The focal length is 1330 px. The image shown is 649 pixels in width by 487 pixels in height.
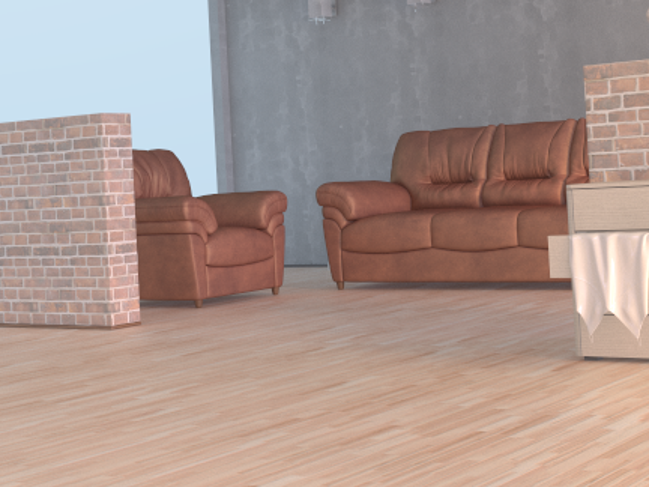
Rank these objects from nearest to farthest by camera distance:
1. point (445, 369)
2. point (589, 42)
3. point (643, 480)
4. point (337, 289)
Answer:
point (643, 480) < point (445, 369) < point (337, 289) < point (589, 42)

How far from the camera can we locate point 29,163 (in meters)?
6.84

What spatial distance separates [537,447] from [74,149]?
3929 mm

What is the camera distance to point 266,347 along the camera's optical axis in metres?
5.52

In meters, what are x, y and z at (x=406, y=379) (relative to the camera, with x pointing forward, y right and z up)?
(4.46, 0.27, -0.45)

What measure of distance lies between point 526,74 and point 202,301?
310cm

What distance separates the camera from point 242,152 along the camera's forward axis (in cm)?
1073

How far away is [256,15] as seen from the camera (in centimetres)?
1055

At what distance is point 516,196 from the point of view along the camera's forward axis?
8.00 m

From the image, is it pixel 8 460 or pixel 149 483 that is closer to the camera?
pixel 149 483

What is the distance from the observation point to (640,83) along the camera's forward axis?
16.0 feet

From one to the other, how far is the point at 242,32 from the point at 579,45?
2.95 metres

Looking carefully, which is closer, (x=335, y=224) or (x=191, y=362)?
(x=191, y=362)

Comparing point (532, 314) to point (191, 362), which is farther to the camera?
point (532, 314)

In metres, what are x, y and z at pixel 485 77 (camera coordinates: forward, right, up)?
(9.38, 1.15, 1.18)

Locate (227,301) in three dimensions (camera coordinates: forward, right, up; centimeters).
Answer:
(779, -56, -33)

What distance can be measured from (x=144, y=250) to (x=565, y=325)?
2783 mm

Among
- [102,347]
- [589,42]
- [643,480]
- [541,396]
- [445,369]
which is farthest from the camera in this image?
[589,42]

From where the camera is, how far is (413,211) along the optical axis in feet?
26.0

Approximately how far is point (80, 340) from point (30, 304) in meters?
0.81

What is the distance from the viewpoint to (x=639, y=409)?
12.1 ft

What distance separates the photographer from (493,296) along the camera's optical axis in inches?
281

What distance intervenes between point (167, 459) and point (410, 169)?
5.36m
